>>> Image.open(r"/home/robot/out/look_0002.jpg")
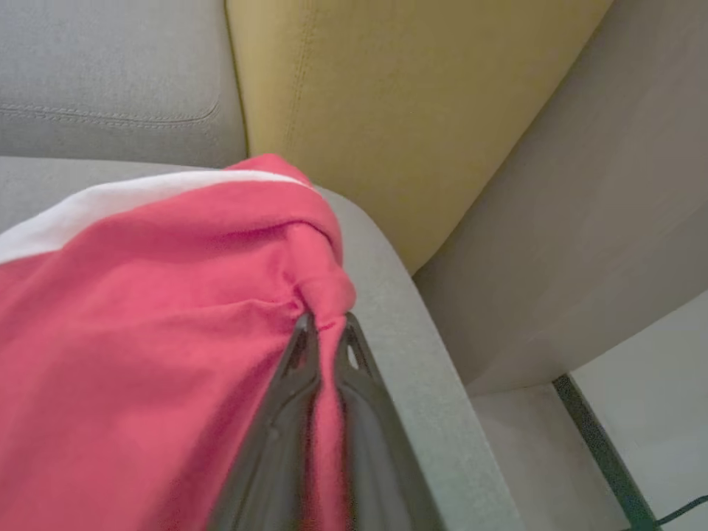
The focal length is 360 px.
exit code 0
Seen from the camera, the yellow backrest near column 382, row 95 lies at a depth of 36 centimeters.
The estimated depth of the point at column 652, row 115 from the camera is 36 centimeters.
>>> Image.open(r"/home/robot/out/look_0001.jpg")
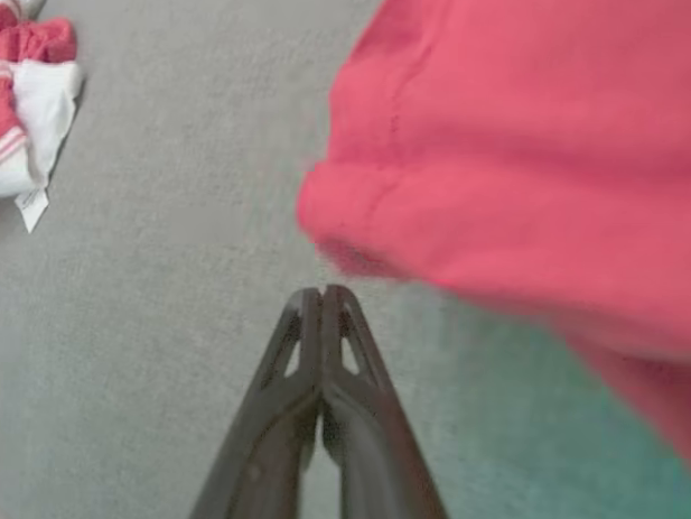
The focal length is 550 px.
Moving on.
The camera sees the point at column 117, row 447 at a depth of 24 centimeters.
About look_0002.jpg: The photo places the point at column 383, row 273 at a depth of 28 centimeters.
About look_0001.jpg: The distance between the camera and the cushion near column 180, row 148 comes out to 26 centimeters.
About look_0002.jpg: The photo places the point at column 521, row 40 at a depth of 35 centimeters.
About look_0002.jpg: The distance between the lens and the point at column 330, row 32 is 32 centimeters.
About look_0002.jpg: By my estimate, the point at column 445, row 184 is 46 centimeters from the camera.
